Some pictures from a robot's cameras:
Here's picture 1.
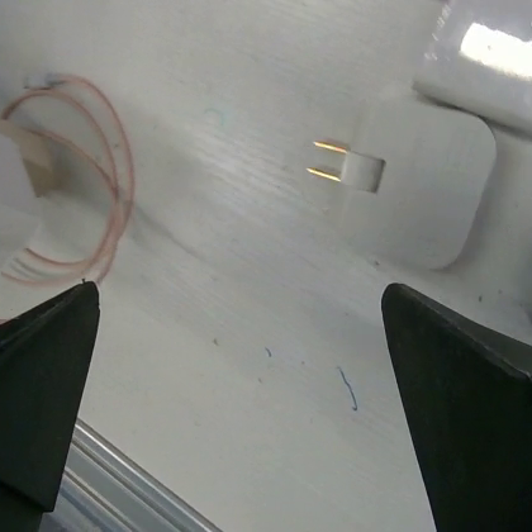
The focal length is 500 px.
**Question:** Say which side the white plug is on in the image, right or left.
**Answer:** right

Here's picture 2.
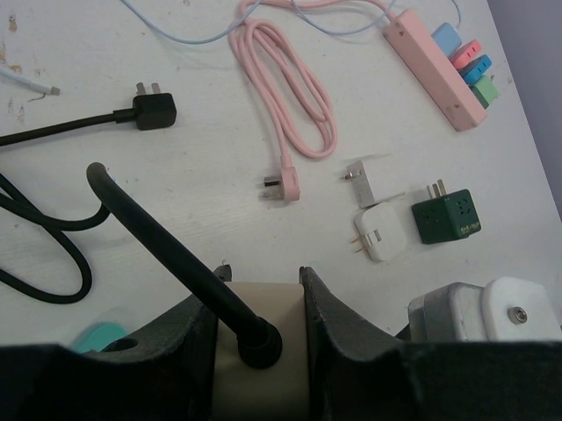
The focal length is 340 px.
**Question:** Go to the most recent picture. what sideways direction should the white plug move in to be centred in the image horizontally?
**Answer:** left

